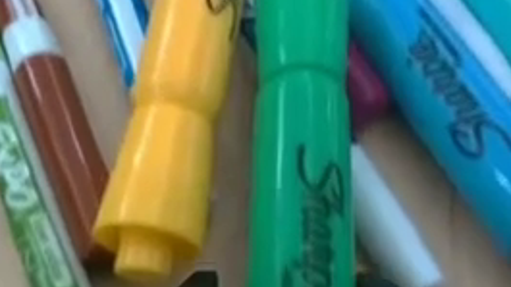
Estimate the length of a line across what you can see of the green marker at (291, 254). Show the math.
Real size ≈ 1.7 cm
Opposite edges: (249, 254), (353, 254)
Size in pixels = 353 − 249 = 104 px
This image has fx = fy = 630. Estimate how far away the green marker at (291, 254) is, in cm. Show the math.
Depth = focal length × real size / size in pixels = 630 × 1.7 / 104 = 10.3 cm
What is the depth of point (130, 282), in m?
0.12
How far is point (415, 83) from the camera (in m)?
0.12
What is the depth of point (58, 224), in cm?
11.8
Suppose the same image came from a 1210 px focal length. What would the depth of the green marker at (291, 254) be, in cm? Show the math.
Depth = focal length × real size / size in pixels = 1210 × 1.7 / 104 = 19.8 cm
